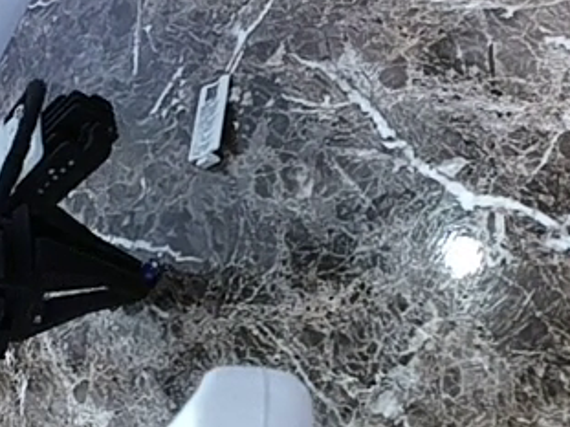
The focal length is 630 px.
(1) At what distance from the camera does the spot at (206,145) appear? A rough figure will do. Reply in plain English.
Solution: From the lens, the spot at (206,145) is about 35 centimetres away.
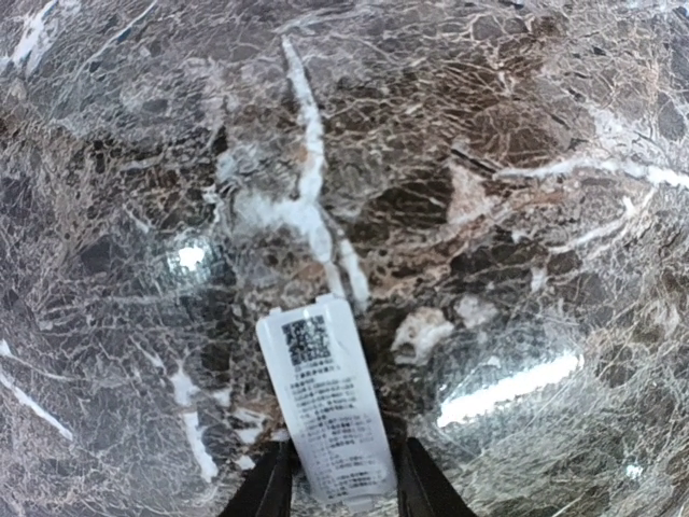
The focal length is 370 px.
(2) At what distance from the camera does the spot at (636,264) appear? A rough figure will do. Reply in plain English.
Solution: From the lens, the spot at (636,264) is about 9 centimetres away.
